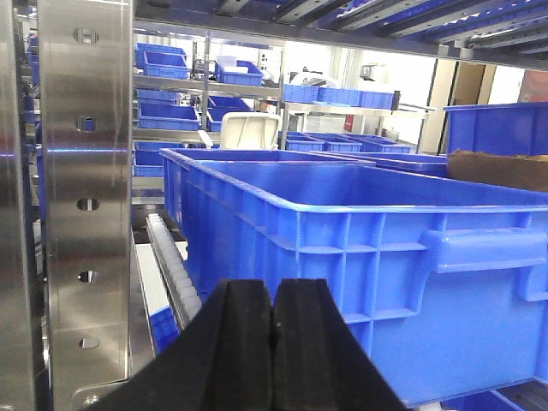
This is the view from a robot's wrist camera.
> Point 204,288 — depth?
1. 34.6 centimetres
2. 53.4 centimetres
2
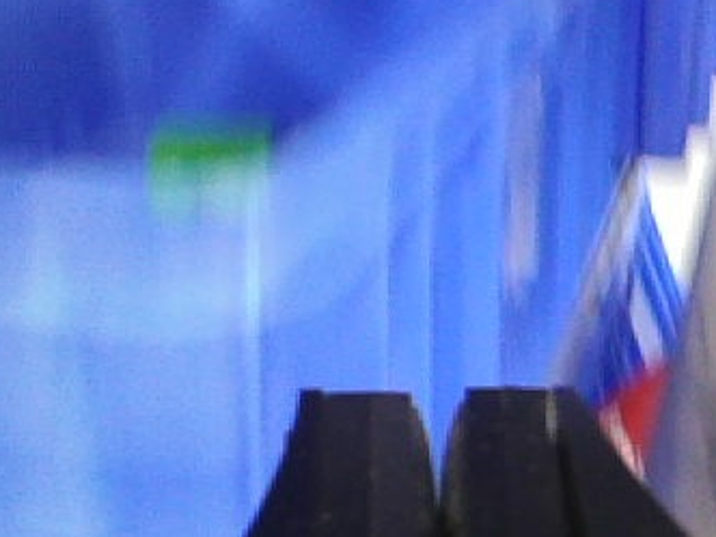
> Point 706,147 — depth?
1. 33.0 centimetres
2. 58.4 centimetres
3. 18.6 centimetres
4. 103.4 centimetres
2
